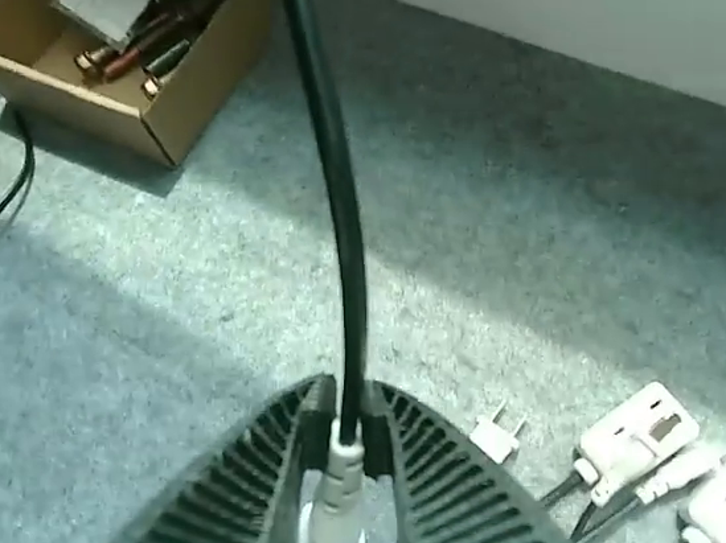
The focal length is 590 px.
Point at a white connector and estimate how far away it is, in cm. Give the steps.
Position in the image: (649, 427)
Edge pixels: (582, 477), (680, 405)
Size in the image = √((680 − 582)² + (477 − 405)²) = 122 px
True size ≈ 5.5 cm
Distance = focal length × true size / size in the image = 590 × 5.5 / 122 = 26.6 cm
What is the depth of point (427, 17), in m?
0.41
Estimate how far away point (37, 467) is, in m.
0.31
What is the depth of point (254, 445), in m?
0.10
